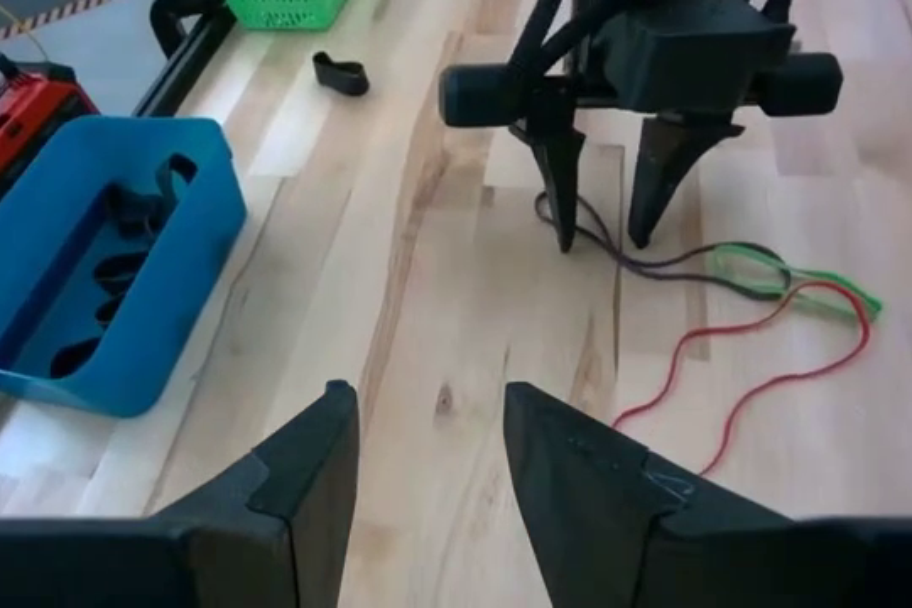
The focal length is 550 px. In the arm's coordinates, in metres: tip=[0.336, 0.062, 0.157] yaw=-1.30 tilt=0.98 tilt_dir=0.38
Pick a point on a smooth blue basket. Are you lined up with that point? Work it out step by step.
Smooth blue basket: at (4, 311)
Spot straight below the gripper: (468, 566)
Offset right in the image ≈ -0.273 m
Offset up in the image ≈ 0.149 m
Image right, in the arm's axes = (cos(yaw), sin(yaw)) = (cos(-1.30), sin(-1.30)) = (0.267, -0.964)
Image up, in the arm's axes = (-sin(yaw), cos(yaw)) = (0.964, 0.267)
Move = offset right × image right + offset up × image up = -0.273 × (0.267, -0.964) + 0.149 × (0.964, 0.267) = (0.071, 0.303) m
New position = tip + move = (0.336, 0.062) + (0.071, 0.303) = (0.407, 0.365) m
Length of the move = √(0.071² + 0.303²) = 0.311 m
Lined up (within 0.02 m)? 0.311 ≥ 0.02, so no
